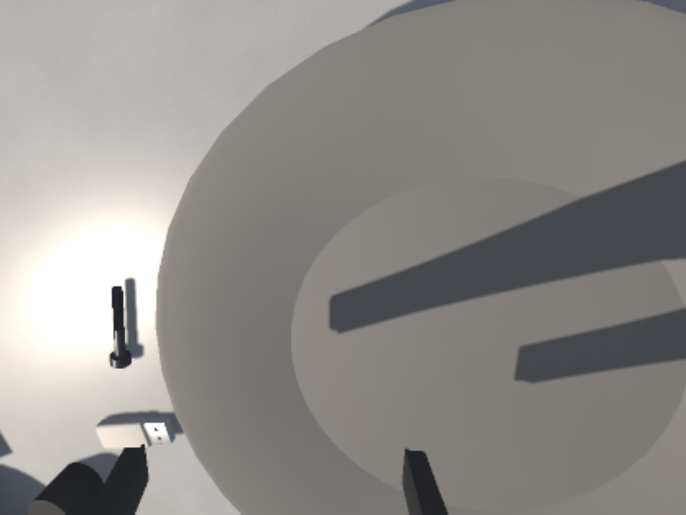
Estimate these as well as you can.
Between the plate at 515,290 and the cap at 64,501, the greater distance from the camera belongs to the cap.
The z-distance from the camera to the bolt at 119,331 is 21.8 centimeters.
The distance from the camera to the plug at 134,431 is 23.5 centimeters.
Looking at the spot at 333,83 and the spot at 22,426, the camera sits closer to the spot at 333,83.
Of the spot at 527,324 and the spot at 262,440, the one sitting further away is the spot at 262,440.
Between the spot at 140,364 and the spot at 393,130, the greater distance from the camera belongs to the spot at 140,364.
